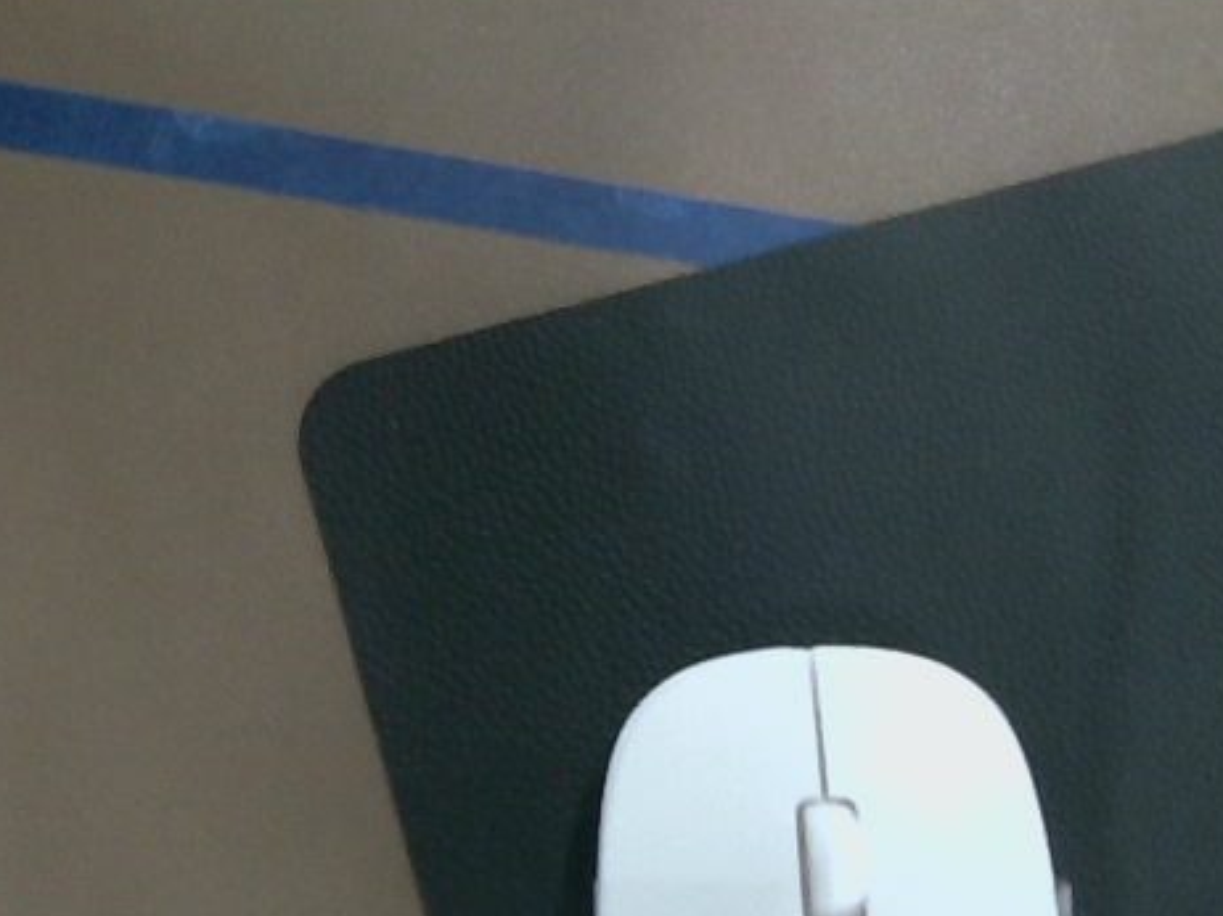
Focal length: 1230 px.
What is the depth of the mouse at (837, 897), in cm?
14.8
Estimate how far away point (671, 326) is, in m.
0.179
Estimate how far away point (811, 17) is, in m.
0.187
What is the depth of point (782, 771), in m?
0.151
